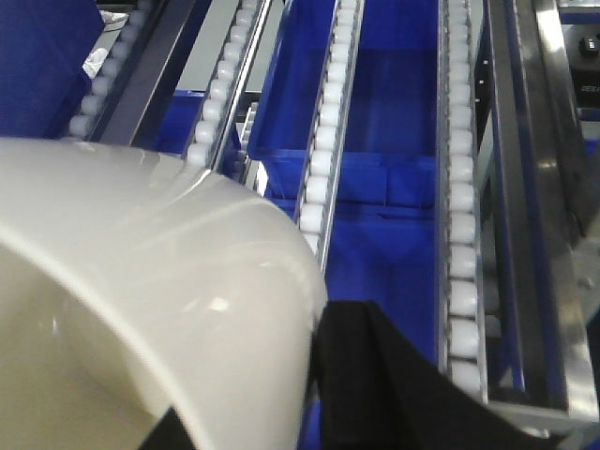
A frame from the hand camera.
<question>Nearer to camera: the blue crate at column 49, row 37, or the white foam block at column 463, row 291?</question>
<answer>the white foam block</answer>
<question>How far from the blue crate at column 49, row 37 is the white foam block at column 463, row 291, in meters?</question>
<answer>0.529 meters</answer>
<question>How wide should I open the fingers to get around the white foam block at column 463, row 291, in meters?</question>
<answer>0.022 meters</answer>
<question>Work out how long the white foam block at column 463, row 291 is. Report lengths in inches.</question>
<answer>1.2 inches</answer>
